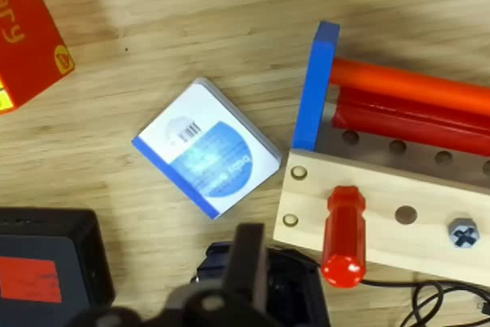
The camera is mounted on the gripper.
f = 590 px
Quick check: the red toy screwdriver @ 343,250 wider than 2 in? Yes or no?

No.

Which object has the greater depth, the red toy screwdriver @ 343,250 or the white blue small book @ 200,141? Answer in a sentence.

Of the two, the red toy screwdriver @ 343,250 and the white blue small book @ 200,141, the farther is the white blue small book.

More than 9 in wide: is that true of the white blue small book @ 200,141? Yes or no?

No.

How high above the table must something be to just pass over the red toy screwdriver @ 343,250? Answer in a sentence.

Measured up from the table, the highest point of the red toy screwdriver @ 343,250 is at 7.8 in.

